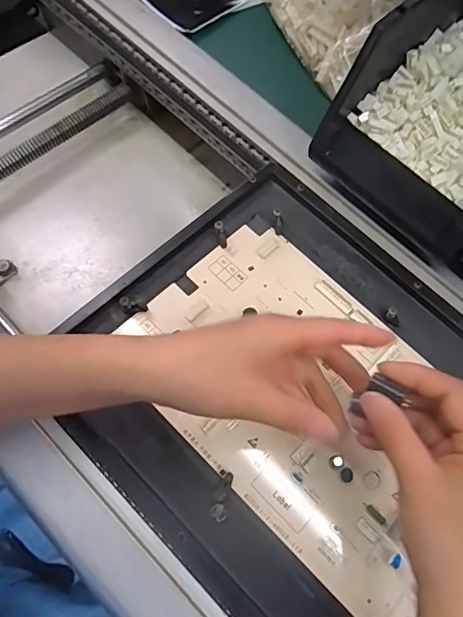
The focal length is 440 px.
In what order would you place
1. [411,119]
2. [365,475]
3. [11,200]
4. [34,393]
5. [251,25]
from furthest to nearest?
[11,200] → [251,25] → [411,119] → [365,475] → [34,393]

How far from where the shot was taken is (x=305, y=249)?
0.382 meters

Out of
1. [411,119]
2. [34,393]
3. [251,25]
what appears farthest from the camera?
[251,25]

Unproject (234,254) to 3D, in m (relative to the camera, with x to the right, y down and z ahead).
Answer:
(0.006, -0.046, 0.381)

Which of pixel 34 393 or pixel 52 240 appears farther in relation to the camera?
pixel 52 240

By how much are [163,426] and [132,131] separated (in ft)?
1.305

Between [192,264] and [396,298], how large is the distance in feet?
0.574

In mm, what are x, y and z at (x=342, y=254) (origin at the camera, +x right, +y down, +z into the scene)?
(100, -47, 377)

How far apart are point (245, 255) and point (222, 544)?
8.77 inches

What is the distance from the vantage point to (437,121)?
358 mm

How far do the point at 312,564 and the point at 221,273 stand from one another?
228 millimetres

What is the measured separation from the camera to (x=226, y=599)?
0.286 metres

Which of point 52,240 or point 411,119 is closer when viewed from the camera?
point 411,119

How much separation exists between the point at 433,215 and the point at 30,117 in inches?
18.22

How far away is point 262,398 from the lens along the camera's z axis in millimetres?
237

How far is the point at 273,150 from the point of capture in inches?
16.42

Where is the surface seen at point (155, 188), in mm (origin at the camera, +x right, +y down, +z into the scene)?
(-84, -141, 537)

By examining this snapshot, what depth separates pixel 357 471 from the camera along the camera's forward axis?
0.306 meters

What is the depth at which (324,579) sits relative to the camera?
0.284 metres

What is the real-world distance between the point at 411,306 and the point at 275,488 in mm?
185

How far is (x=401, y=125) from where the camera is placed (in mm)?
362

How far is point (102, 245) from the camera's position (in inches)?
20.13

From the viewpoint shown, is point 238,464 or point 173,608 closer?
point 173,608
